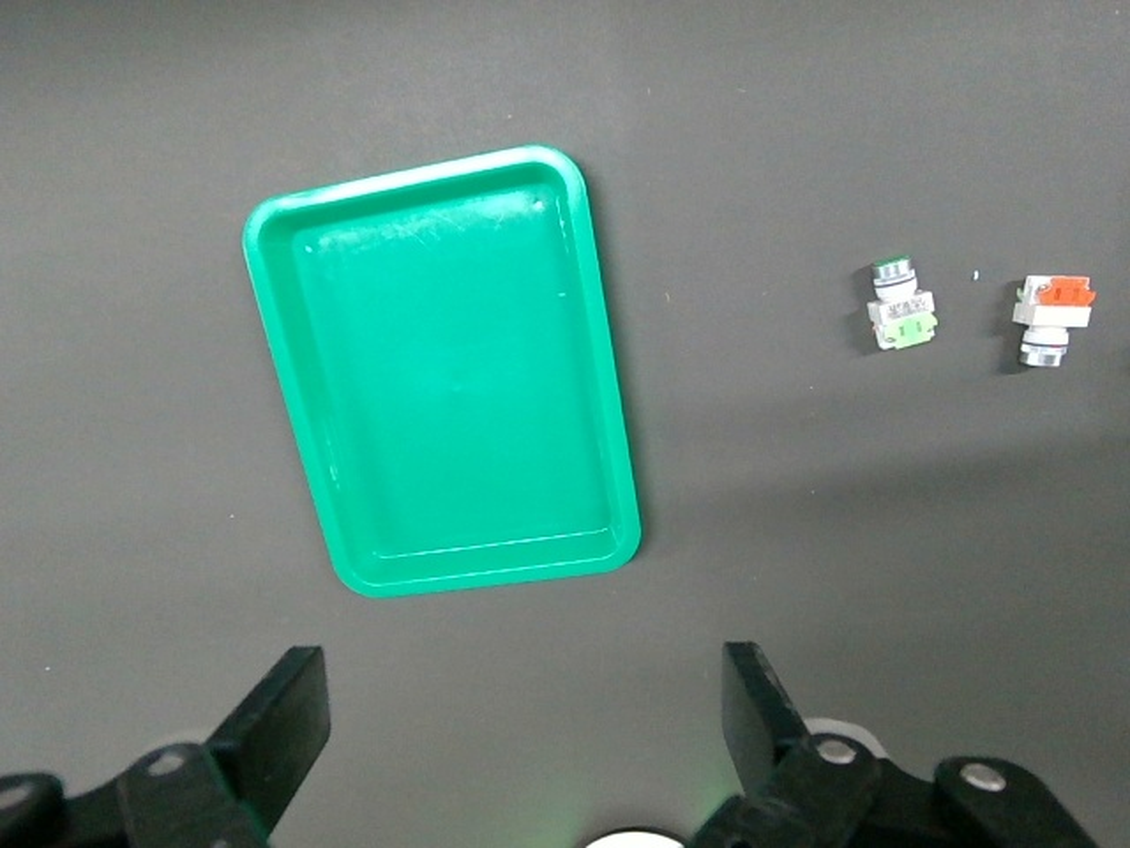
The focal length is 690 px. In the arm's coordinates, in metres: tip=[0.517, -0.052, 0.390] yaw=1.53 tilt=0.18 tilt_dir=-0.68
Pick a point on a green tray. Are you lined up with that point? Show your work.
Green tray: at (429, 295)
Spot straight below the gripper: (609, 399)
Offset right in the picture ≈ -0.140 m
Offset up in the picture ≈ 0.080 m
Picture right, in the arm's axes = (cos(yaw), sin(yaw)) = (cos(1.53), sin(1.53)) = (0.041, 0.999)
Picture up, in the arm's axes = (-sin(yaw), cos(yaw)) = (-0.999, 0.041)
Move = offset right × picture right + offset up × picture up = -0.140 × (0.041, 0.999) + 0.080 × (-0.999, 0.041) = (-0.086, -0.137) m
Goal = tip + move = (0.517, -0.052) + (-0.086, -0.137) = (0.431, -0.189) m
Distance to move = √((-0.086)² + (-0.137)²) = 0.162 m
Lined up (within 0.02 m)? 0.162 ≥ 0.02, so no
